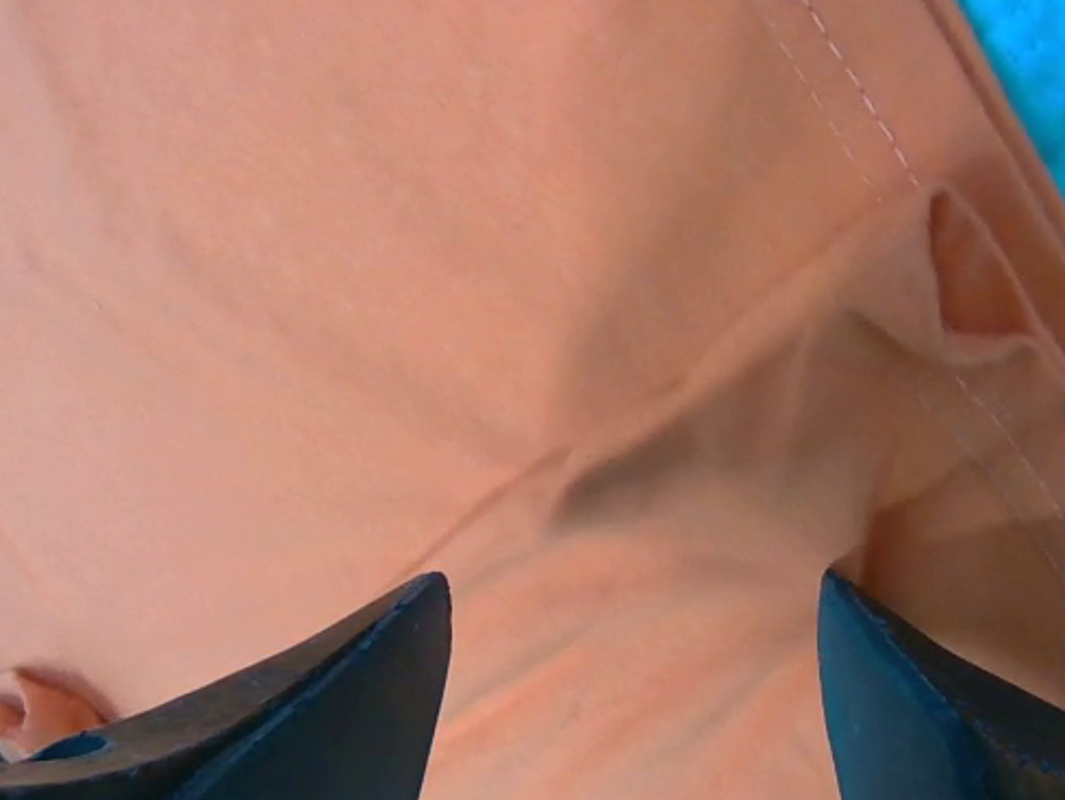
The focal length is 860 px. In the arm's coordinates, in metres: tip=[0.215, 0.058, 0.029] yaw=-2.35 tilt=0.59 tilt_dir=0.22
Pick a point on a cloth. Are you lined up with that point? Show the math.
Cloth: at (622, 298)
Going straight down, the gripper lands at: (684, 537)
Offset right in the image ≈ -0.013 m
Offset up in the image ≈ 0.045 m
Image right, in the arm's axes = (cos(yaw), sin(yaw)) = (cos(-2.35), sin(-2.35)) = (-0.703, -0.711)
Image up, in the arm's axes = (-sin(yaw), cos(yaw)) = (0.711, -0.703)
Move = offset right × image right + offset up × image up = -0.013 × (-0.703, -0.711) + 0.045 × (0.711, -0.703) = (0.041, -0.022) m
Target = tip + move = (0.215, 0.058) + (0.041, -0.022) = (0.256, 0.036) m
Distance to move = √(0.041² + (-0.022)²) = 0.047 m
Lined up (within 0.02 m)? 0.047 ≥ 0.02, so no
